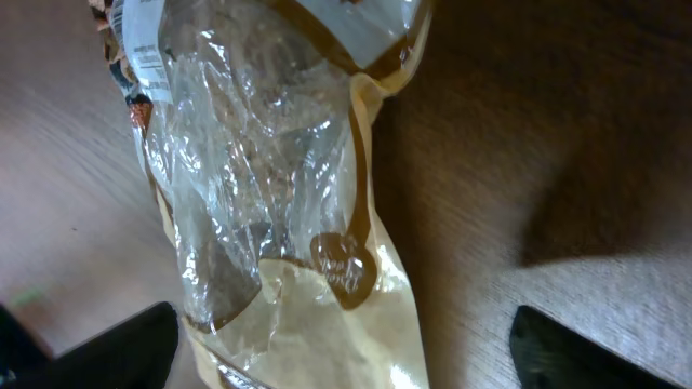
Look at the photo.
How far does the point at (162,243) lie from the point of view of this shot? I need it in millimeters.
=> 202 mm
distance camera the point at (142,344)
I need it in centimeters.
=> 7.8 cm
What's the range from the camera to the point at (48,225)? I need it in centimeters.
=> 27.5 cm
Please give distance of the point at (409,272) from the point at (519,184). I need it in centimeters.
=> 4.9 cm
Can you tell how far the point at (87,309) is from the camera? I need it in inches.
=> 11.6 in
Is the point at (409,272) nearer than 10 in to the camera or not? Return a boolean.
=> True
